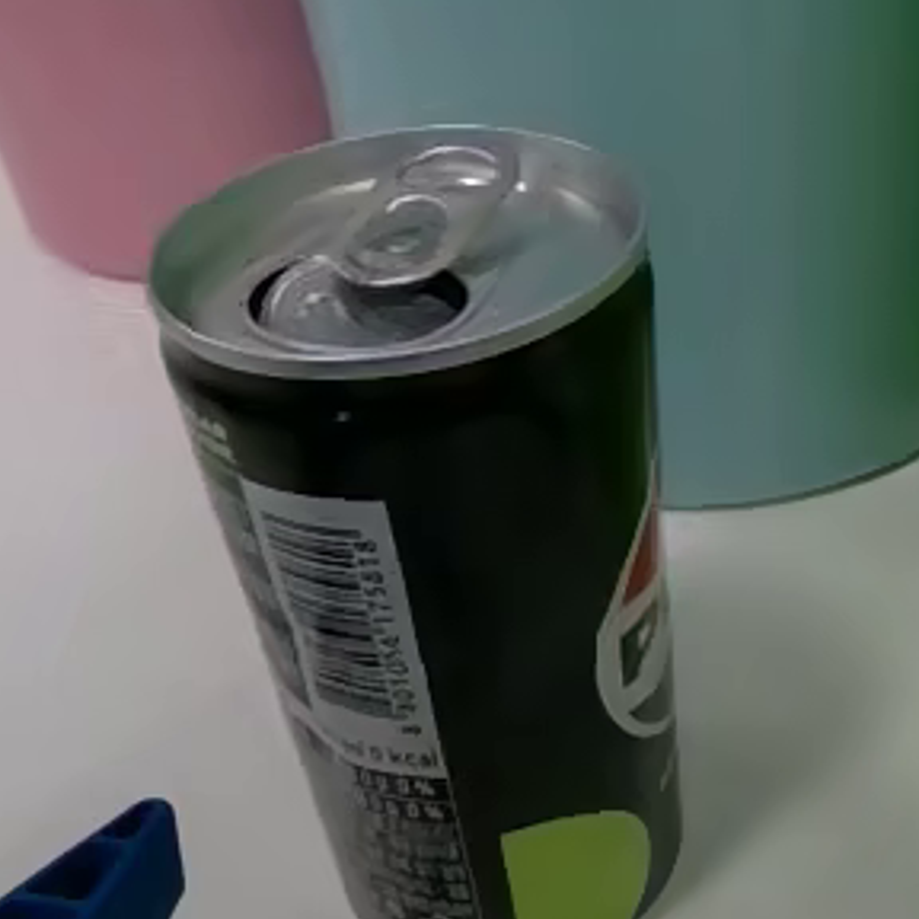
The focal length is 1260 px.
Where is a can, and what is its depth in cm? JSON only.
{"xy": [425, 435], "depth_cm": 11.7}
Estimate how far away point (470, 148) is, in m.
0.150
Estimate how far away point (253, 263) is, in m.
0.133
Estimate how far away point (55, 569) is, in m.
0.250
